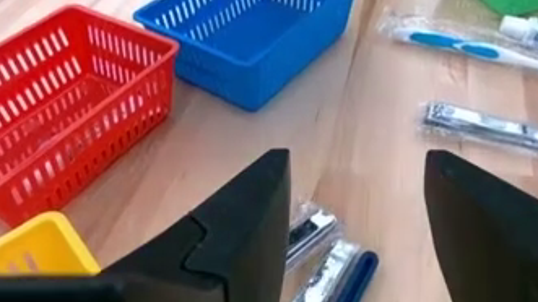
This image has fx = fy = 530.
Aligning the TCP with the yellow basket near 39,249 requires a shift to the left.
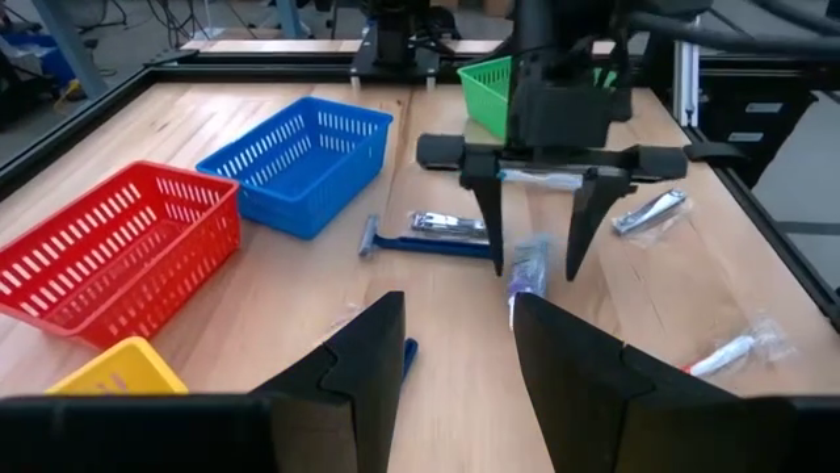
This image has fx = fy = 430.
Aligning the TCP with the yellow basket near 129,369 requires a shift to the left.
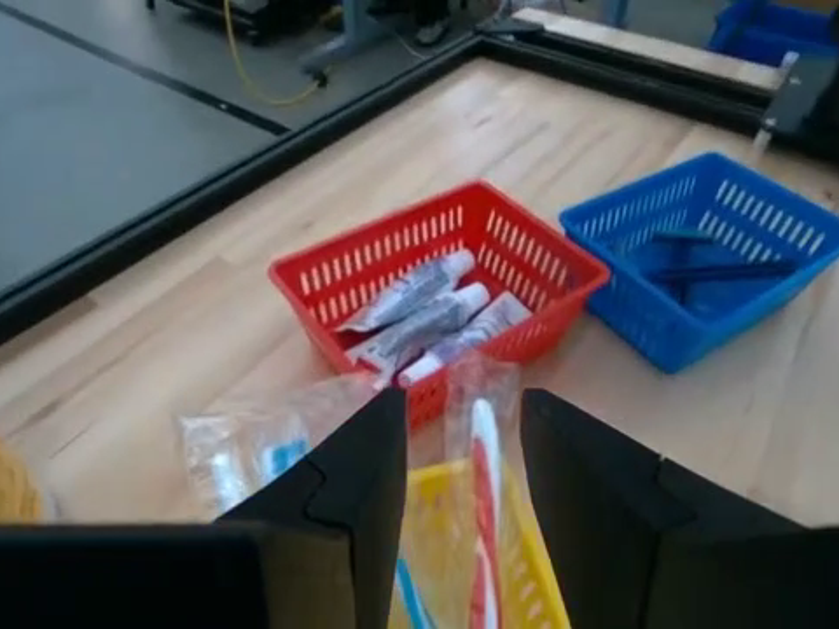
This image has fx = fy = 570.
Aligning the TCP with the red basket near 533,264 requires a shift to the right.
